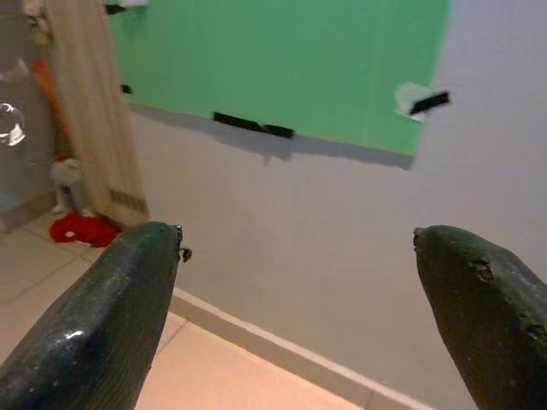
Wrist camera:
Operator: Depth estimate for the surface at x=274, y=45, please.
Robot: 20.6 inches
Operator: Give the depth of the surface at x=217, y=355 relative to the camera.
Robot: 35.7 inches
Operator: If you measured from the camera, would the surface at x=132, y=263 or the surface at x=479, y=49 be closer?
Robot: the surface at x=132, y=263
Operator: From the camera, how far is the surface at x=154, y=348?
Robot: 3.1 inches
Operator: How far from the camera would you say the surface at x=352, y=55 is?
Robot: 18.8 inches
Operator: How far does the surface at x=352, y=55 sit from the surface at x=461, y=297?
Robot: 18.3 inches
